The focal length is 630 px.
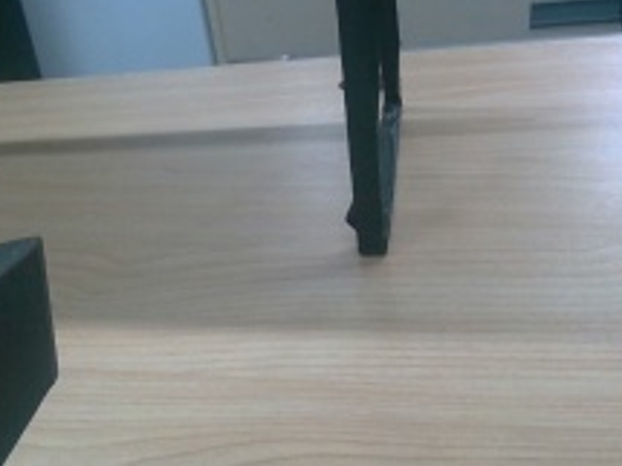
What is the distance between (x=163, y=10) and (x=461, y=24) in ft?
2.50

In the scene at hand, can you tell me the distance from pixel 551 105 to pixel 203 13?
4.477 ft

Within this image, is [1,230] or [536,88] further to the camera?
[536,88]

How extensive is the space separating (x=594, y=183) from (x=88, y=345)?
0.24 meters

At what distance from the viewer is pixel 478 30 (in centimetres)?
153.2

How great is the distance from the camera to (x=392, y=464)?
0.579ft

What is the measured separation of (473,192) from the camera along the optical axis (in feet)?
1.03

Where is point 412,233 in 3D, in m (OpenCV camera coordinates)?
(0.045, 0.000, 0.286)

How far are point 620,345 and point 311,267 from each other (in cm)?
12.0

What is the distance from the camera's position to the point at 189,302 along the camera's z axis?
0.26m

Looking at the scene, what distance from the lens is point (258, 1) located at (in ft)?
5.17

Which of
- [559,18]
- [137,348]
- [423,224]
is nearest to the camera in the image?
[137,348]

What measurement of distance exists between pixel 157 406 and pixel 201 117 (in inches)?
12.19

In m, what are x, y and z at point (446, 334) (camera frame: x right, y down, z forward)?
(0.047, 0.035, 0.222)

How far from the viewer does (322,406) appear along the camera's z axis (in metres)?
0.20

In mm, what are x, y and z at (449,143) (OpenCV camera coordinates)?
(82, -53, 373)

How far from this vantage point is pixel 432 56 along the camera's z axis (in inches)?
21.68

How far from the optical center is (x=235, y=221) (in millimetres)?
314

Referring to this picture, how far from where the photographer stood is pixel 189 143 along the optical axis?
0.43 meters

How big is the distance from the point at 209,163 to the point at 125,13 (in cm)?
142.3

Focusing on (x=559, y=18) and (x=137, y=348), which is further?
(x=559, y=18)

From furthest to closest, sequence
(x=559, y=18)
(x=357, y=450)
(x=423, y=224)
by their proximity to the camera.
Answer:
(x=559, y=18), (x=423, y=224), (x=357, y=450)
